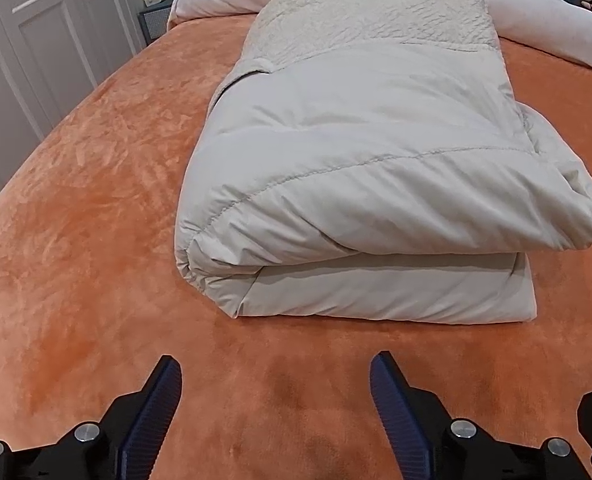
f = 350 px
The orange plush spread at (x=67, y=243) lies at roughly 327 mm from the camera.
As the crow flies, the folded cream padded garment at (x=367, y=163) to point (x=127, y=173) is 337 mm.
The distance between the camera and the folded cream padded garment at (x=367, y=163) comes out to 161 mm.
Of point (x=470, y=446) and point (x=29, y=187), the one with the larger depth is point (x=29, y=187).
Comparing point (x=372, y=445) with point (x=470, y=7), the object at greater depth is point (x=470, y=7).
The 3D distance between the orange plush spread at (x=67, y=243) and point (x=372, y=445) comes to 351 mm.
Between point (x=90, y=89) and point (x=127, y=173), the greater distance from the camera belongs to point (x=90, y=89).
